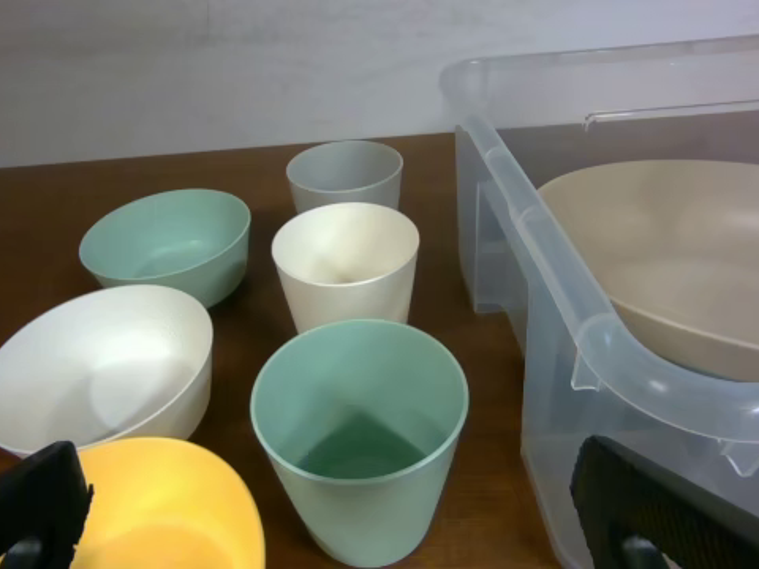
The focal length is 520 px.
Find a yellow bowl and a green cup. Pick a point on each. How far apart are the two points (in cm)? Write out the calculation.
Yellow bowl: pixel (173, 519), depth ≈ 23.3 cm
Green cup: pixel (359, 389), depth ≈ 23.2 cm
Gap across the image ≈ 10.4 cm
Depth gap = 23.3 − 23.2 = 0.1 cm
Straight-line distance = √(gap across the image² + depth gap²) = √(10.4² + 0.1²) = 10.4 cm
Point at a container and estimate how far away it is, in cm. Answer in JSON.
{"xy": [721, 100], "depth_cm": 31.6}
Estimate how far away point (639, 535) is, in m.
0.08
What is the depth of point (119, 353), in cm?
31.9
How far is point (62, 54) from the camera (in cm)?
54.3
